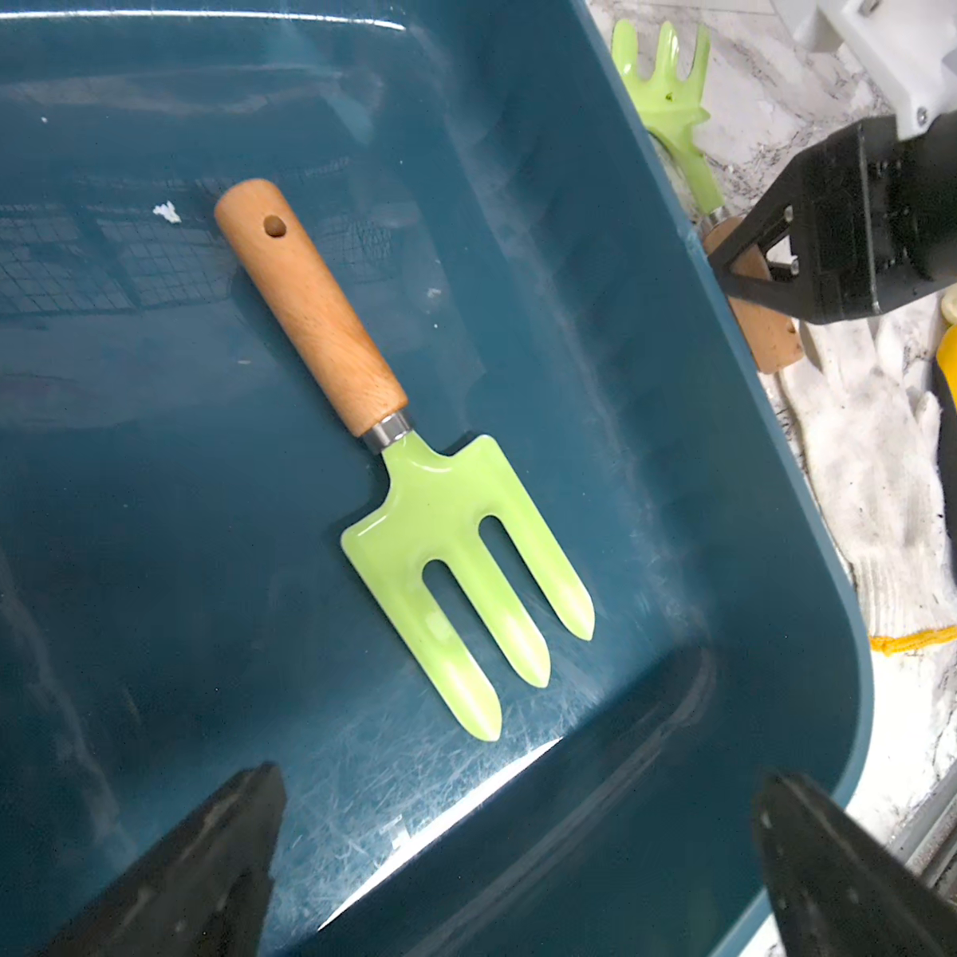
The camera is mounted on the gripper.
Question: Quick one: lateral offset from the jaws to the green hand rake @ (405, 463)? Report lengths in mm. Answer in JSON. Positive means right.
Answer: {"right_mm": -40}

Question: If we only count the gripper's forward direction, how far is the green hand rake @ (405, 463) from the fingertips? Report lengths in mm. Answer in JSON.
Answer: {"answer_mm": 118}

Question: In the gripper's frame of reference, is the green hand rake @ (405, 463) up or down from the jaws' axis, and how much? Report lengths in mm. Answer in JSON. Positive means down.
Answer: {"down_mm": -6}

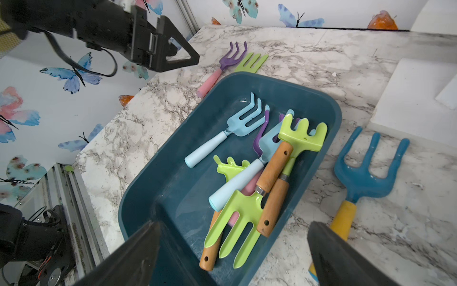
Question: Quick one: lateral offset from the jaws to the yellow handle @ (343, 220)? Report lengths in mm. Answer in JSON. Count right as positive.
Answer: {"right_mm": 147}

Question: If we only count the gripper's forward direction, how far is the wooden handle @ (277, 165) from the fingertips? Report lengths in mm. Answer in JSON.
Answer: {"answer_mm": 143}

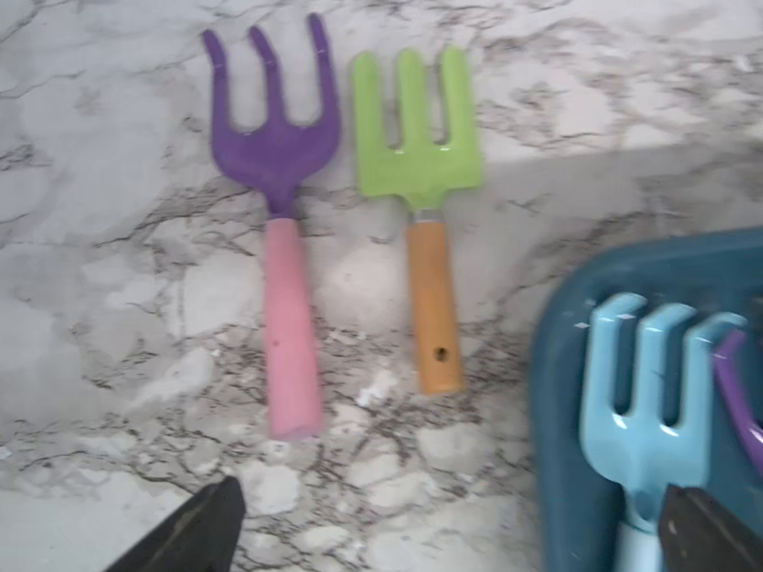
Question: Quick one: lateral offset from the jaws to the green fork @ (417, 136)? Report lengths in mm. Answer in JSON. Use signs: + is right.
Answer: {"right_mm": -18}

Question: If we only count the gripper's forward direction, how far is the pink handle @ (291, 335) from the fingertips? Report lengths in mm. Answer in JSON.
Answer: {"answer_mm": 111}

